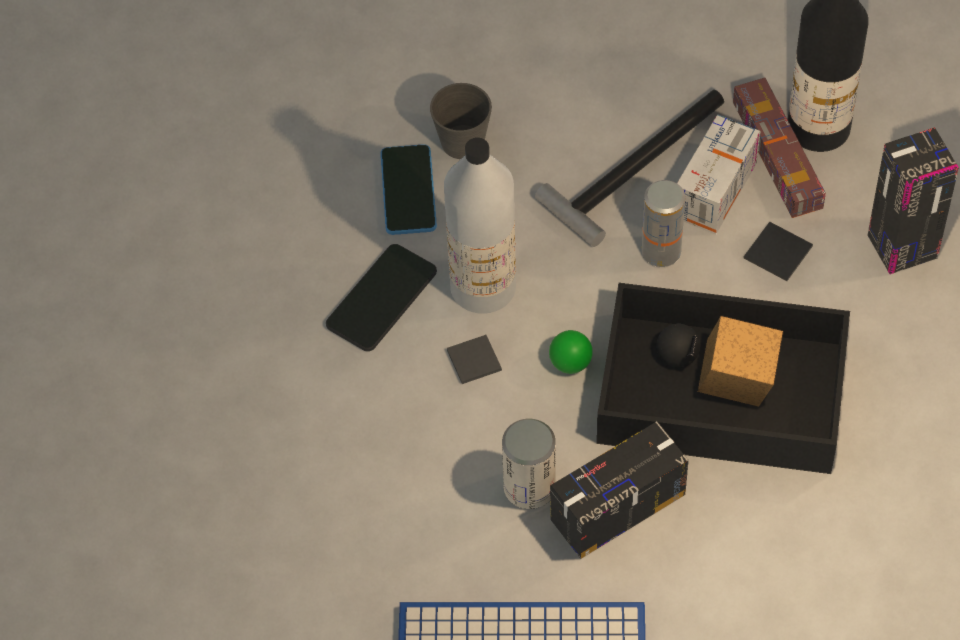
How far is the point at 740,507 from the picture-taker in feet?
10.275

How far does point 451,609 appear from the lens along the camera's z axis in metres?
3.051

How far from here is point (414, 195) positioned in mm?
3392

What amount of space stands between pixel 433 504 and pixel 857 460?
0.542 metres

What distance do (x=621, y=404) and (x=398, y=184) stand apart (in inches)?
18.00

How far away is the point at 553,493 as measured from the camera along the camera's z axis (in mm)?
3058

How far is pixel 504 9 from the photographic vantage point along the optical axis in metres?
3.574

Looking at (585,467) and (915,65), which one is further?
(915,65)

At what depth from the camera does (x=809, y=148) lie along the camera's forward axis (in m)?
3.423

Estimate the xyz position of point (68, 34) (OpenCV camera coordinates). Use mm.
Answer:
(-590, -410, 3569)

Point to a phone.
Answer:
[408, 189]

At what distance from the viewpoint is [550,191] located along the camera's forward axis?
132.59 inches

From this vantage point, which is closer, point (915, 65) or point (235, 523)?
point (235, 523)

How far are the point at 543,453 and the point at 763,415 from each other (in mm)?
330

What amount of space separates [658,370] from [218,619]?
65.5 centimetres

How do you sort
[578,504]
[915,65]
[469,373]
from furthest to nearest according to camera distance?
[915,65]
[469,373]
[578,504]

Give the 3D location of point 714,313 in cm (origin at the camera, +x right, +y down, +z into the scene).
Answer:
(30.5, -0.8, 324.0)

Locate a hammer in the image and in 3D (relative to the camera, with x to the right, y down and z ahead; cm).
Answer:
(623, 172), at (19.5, -20.1, 338.4)

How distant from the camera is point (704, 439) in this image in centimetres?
313.2
